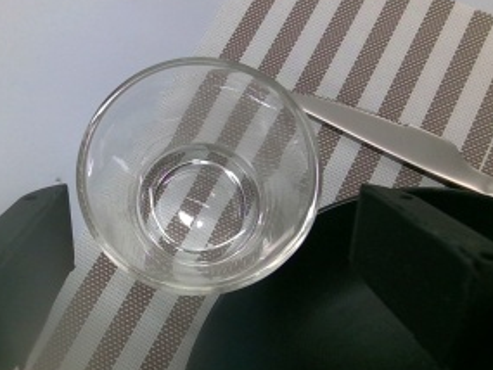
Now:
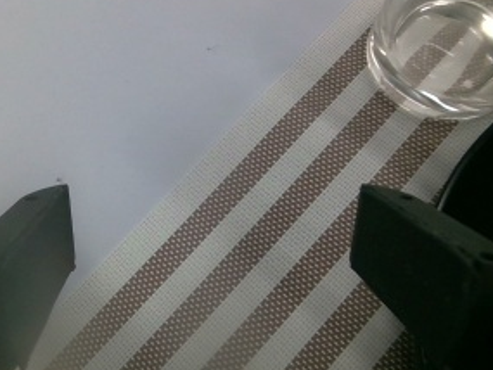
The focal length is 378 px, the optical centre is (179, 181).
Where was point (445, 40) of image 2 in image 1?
[199, 194]
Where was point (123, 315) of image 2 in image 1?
out of view
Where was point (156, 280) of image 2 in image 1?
out of view
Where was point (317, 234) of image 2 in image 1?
out of view
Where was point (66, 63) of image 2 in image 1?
out of view
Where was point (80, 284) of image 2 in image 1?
out of view
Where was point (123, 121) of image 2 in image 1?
out of view
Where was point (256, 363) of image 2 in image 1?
out of view
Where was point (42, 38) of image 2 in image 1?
out of view
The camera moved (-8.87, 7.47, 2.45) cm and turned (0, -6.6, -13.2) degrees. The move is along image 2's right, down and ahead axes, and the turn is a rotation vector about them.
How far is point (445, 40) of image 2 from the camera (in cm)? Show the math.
Same point in image 1: (199, 194)
Lens distortion: small
Corrected for the turn = (199, 194) rotated by (0, 6.6, 13.2) degrees = (239, 203)
Shift in x = 239 − 445 = -206 px
Pixels from centre = 239 − 179 = 60 px
Depth = (focal length × move right − pixels from centre × move ahead) / shift = (378 × (-8.87) − 60 × 2.45) / (-206) = (-3352.86 − 147) / (-206) = -3499.86 / (-206) = 17.0 cm
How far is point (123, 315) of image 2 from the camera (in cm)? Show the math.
Same point in image 1: out of view, so can't triangulate
Depth by eye ≈ 15.8 cm
